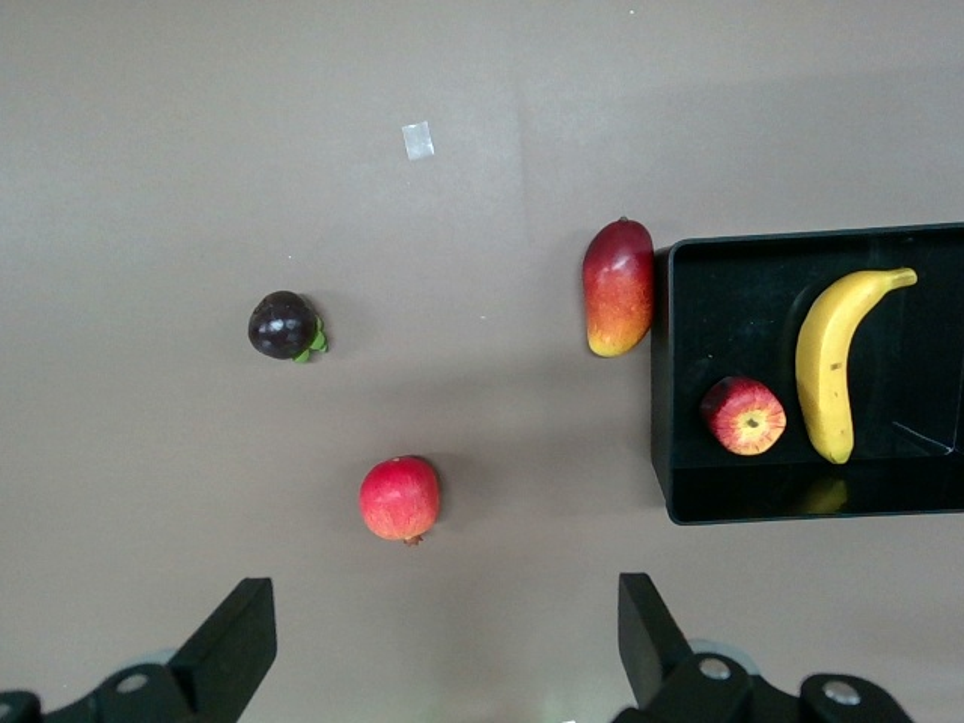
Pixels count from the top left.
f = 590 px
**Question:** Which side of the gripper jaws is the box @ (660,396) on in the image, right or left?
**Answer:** right

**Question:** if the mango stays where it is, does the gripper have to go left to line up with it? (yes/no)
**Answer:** no

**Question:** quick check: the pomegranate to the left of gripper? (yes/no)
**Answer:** yes

